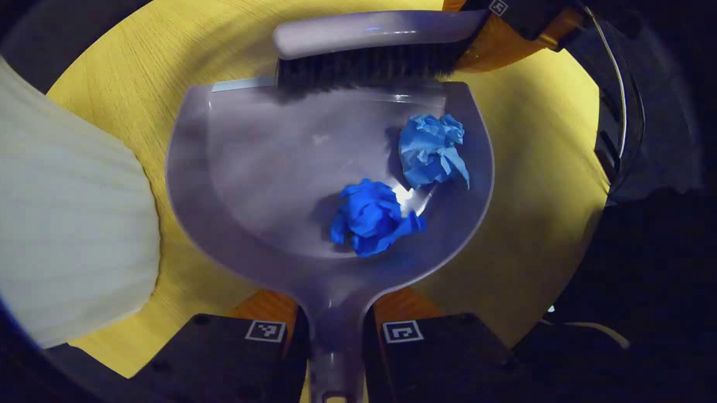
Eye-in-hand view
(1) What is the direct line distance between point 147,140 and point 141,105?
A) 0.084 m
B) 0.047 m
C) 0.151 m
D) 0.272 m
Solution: B
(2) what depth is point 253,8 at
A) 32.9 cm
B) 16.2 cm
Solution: B
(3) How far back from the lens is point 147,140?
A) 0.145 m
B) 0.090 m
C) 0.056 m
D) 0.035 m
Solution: A
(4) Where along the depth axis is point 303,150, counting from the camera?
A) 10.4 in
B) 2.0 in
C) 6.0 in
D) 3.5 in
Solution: C
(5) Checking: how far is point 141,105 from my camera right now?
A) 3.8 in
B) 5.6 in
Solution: B
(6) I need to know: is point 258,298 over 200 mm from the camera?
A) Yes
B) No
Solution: B
